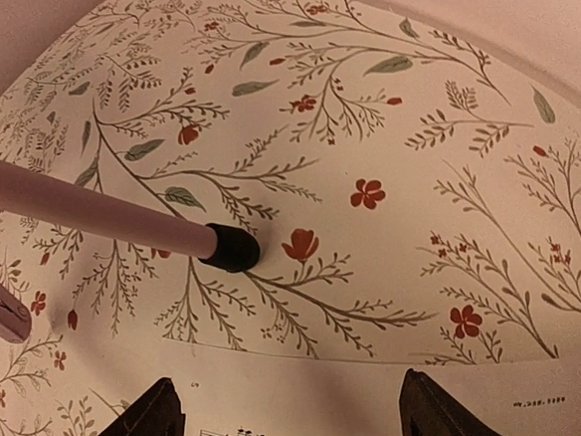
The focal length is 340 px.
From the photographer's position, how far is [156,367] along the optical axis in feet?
0.468

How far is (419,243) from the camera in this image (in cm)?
14.3

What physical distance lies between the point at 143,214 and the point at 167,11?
0.303 meters

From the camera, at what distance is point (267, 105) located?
0.651 feet

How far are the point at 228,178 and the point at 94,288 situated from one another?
0.101 meters

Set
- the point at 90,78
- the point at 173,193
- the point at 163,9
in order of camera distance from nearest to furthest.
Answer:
the point at 173,193
the point at 90,78
the point at 163,9

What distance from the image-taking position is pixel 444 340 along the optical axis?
12.3 centimetres

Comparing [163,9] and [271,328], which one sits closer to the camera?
[271,328]

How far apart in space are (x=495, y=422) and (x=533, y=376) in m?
0.025

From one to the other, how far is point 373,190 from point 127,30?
1.066 ft

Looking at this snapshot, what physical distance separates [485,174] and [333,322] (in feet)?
0.339

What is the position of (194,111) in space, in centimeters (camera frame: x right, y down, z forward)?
(-6.3, -7.0, 21.1)

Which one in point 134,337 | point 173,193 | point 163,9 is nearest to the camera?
point 134,337

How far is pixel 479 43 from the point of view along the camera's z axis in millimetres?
190

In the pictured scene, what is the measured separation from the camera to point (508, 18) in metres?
0.177

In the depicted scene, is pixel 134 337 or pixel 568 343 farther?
pixel 134 337

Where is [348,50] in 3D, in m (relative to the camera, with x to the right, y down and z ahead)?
(0.039, -0.112, 0.206)

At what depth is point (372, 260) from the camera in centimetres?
14.4

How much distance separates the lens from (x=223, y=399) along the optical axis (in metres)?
0.131

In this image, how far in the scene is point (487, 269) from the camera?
0.130 meters

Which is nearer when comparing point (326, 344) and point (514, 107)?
point (326, 344)

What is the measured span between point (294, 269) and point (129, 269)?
92 mm

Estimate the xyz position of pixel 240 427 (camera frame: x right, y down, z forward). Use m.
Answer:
(-0.021, 0.089, 0.124)
